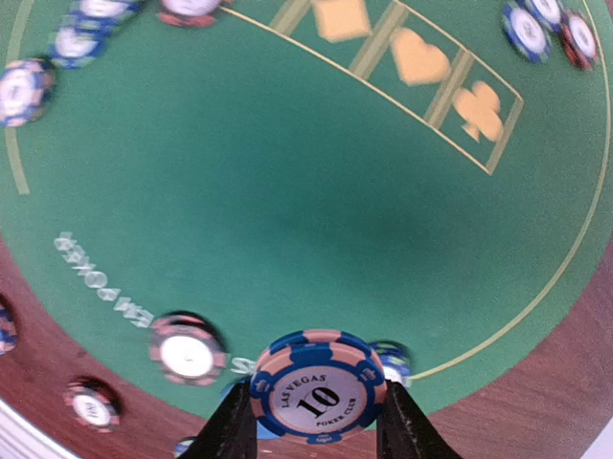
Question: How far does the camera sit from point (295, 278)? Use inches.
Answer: Approx. 6.3 inches.

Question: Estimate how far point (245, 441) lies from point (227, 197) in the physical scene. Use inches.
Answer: Approx. 4.2 inches.

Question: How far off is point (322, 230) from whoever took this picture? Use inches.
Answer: Approx. 6.2 inches.

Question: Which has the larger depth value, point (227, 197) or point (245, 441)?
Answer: Point (227, 197).

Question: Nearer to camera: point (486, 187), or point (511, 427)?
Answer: Point (486, 187).

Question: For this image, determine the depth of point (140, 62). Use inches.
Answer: Approx. 5.4 inches.

